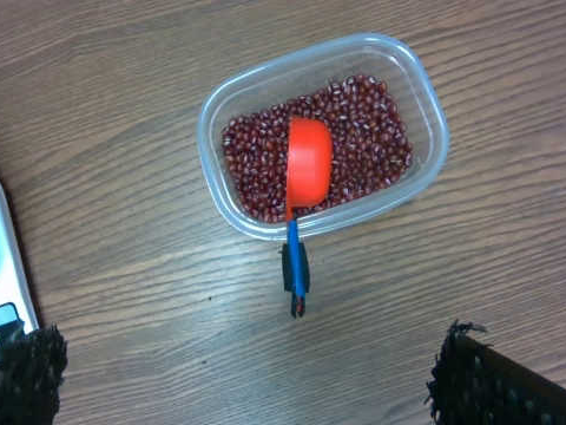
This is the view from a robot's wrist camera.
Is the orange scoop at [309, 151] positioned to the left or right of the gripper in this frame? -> right
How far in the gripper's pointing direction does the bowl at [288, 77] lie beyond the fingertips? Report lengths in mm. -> 214
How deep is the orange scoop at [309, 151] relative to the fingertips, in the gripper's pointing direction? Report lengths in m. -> 0.17
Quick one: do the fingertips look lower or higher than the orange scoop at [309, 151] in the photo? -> lower
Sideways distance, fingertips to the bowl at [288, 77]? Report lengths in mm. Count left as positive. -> -22
